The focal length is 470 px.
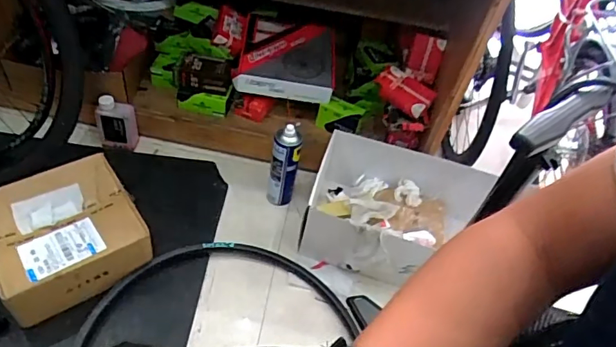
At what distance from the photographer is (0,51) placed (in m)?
1.108

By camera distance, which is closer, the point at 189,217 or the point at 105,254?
the point at 105,254

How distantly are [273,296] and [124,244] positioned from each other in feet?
1.108

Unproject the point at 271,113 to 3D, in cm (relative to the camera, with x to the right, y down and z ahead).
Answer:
(-10.0, -16.2, 127.3)

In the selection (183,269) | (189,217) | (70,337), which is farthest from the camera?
(189,217)

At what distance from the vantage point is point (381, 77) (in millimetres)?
1210

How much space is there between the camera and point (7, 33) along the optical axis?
41.57 inches

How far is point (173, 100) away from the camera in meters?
1.225

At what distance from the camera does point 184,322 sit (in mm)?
993

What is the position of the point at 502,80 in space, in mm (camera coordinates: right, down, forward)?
(474, -227, 1176)

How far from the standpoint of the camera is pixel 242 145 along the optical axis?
1.283 metres

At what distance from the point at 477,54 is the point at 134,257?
33.37 inches

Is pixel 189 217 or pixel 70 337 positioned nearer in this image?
pixel 70 337

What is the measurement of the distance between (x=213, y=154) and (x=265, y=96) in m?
0.222

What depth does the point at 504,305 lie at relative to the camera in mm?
337

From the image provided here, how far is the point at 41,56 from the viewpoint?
1054mm

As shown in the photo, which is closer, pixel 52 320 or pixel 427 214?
pixel 52 320

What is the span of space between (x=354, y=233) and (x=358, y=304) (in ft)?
0.607

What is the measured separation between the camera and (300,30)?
1.316 meters

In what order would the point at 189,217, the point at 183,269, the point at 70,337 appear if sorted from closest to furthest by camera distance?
the point at 70,337
the point at 183,269
the point at 189,217

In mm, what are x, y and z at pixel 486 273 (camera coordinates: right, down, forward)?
(126, 70, 343)

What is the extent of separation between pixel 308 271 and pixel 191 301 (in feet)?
0.880

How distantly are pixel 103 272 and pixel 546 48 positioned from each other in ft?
4.474
